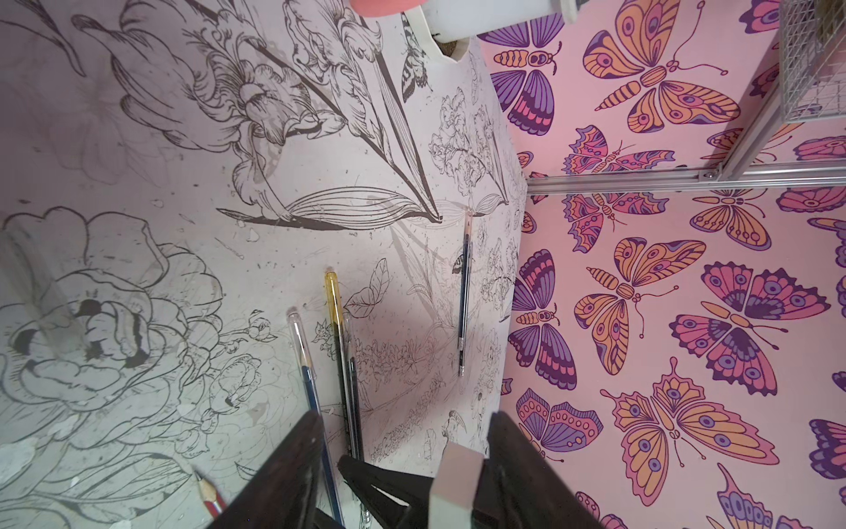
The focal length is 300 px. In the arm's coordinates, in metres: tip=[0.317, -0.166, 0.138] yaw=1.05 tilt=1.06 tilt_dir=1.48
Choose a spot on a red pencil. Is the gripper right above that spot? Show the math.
Red pencil: at (209, 494)
Spot straight below the gripper: (209, 346)
Error right in the image ≈ -0.004 m
Error up in the image ≈ -0.080 m
Image right, in the arm's axes = (cos(yaw), sin(yaw)) = (cos(1.05), sin(1.05)) = (0.498, 0.867)
Image up, in the arm's axes = (-sin(yaw), cos(yaw)) = (-0.867, 0.498)
Move = error right · image right + error up · image up = -0.004 · (0.498, 0.867) + (-0.080) · (-0.867, 0.498) = (0.067, -0.043) m
Target = tip + move = (0.317, -0.166) + (0.067, -0.043) = (0.384, -0.209) m
Distance to move = √(0.067² + (-0.043)²) = 0.080 m
Lined up (within 0.02 m)? 0.080 ≥ 0.02, so no
